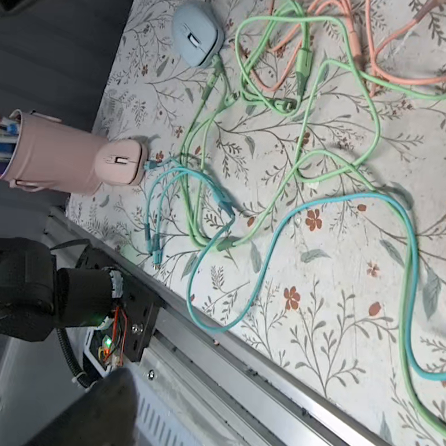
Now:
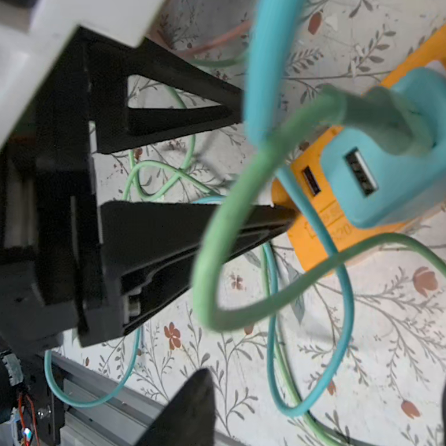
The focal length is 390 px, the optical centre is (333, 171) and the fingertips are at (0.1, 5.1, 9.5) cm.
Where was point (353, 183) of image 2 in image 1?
out of view
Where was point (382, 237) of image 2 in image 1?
out of view
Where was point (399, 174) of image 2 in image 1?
out of view
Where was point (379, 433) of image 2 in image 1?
out of view
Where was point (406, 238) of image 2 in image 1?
out of view
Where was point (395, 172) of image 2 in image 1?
out of view
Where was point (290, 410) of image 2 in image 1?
[397, 389]
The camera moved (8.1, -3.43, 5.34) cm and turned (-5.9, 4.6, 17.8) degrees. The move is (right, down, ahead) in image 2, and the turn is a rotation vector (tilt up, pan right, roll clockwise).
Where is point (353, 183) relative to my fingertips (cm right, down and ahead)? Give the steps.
In image 1: out of view, so can't triangulate
Depth ≈ 10.5 cm
Right of the camera = (x − centre x) × depth ÷ focal length = (353 − 333) × 10.5 ÷ 390 = 0.5 cm
Down from the camera = (y − centre y) × depth ÷ focal length = (183 − 171) × 10.5 ÷ 390 = 0.3 cm
Offset = (right, down, depth) − fingertips = (0.5, 0.3, 10.5) − (0.1, 5.1, 9.5) = (0.4, -4.8, 1.0) cm
Between the fingers? no
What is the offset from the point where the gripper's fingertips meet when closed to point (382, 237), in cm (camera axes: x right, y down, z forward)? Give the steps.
In image 1: out of view, so can't triangulate
Depth ≈ 16.0 cm
Right of the camera ≈ 2.0 cm
Down from the camera ≈ 2.5 cm
Offset = (right, down, depth) − fingertips = (2.0, 2.5, 16.0) − (0.1, 5.1, 9.5) = (1.9, -2.6, 6.5) cm
Between the fingers? no
